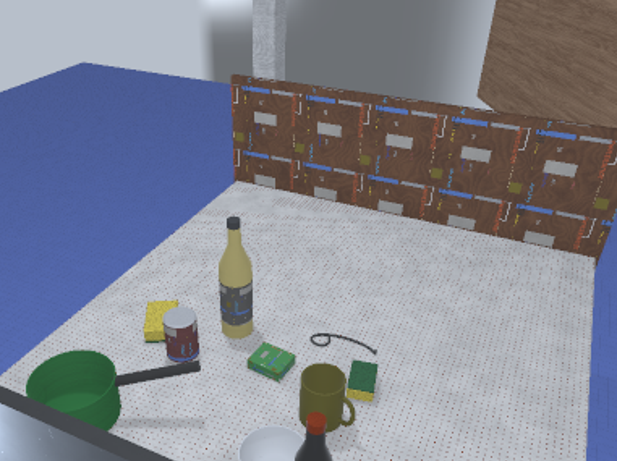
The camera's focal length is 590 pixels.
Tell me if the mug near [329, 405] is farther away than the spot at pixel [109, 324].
No.
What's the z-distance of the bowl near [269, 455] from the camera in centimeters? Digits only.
108.0
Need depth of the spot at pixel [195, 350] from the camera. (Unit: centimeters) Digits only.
128.6
